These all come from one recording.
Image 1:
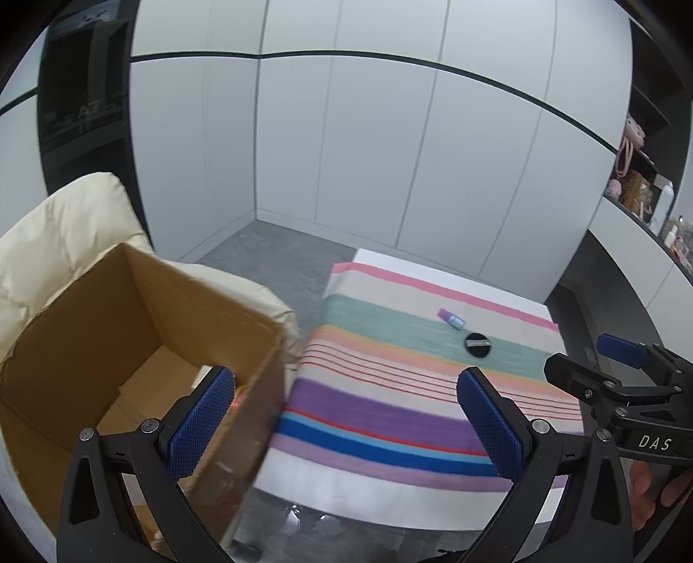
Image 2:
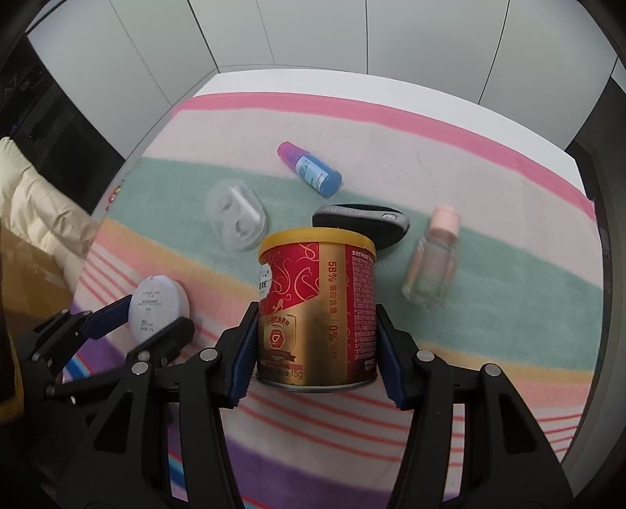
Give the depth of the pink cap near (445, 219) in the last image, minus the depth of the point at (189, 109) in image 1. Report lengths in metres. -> -0.638
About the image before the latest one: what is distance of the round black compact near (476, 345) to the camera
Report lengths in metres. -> 0.433
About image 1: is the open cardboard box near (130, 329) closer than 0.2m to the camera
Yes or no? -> no
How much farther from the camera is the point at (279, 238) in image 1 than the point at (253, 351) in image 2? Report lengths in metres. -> 1.371
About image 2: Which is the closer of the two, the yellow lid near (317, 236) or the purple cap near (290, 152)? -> yellow lid
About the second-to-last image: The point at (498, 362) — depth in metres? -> 0.425
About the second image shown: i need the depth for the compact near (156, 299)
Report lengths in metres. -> 0.138
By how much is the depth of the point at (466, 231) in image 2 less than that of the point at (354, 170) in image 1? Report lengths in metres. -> 1.044
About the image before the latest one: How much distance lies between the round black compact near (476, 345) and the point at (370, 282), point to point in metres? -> 0.248
